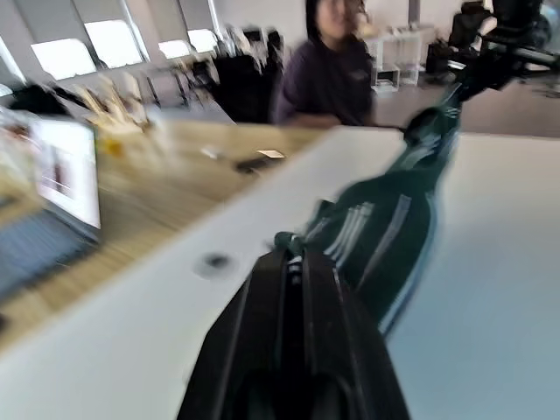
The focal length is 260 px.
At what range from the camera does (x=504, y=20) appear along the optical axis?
30.0 centimetres

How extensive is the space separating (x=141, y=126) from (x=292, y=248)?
51.47 inches

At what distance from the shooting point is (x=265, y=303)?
2.60 inches

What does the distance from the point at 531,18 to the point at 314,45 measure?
768 mm

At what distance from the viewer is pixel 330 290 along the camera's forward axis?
69mm

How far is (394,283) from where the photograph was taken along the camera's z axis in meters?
0.107

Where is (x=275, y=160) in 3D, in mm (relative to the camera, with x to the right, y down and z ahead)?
(-25, -174, 687)

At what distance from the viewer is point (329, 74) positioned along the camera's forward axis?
94.2 cm

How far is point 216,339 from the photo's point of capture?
6.3 centimetres

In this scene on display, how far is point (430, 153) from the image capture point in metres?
0.183

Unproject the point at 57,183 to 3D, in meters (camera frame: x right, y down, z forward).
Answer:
(-0.491, -0.095, 0.571)

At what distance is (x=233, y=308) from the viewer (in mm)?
68

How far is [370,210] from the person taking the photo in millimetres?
137

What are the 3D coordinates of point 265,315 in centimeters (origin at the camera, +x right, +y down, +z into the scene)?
(-0.5, 2.1, 6.3)
